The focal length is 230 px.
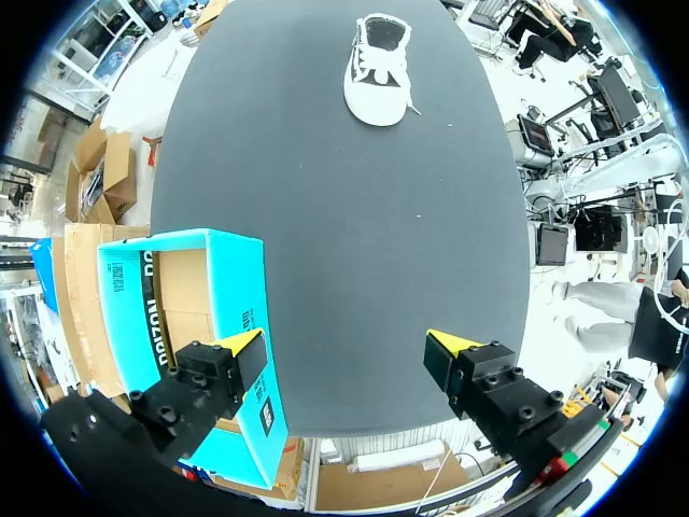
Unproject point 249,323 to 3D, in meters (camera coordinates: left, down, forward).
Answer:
(0.113, 0.082, 0.239)

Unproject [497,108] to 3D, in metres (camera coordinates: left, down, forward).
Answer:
(-0.312, -0.300, 0.320)

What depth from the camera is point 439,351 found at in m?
0.091

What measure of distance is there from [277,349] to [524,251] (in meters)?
0.456

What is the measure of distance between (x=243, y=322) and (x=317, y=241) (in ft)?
0.483

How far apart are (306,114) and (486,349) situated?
0.372 m

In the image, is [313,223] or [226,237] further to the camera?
[313,223]

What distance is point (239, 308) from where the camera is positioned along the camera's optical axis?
0.217 metres

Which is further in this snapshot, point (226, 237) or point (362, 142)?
point (362, 142)

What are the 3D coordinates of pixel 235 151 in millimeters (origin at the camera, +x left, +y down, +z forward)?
(180, -165, 309)

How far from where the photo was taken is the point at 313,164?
1.025 ft

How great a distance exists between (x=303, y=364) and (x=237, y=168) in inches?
12.62

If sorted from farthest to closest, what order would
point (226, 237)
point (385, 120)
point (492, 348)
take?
point (385, 120) > point (226, 237) > point (492, 348)

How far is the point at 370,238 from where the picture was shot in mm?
315

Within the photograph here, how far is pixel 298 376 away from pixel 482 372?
0.319m

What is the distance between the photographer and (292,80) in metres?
0.309

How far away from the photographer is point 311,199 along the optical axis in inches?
12.32

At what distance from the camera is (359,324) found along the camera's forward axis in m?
0.316

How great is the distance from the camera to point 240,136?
30.9 centimetres

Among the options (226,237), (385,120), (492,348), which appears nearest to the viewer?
(492,348)

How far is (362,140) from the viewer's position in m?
0.313

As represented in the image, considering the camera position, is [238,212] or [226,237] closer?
[226,237]

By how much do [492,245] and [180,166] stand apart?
55.8 cm
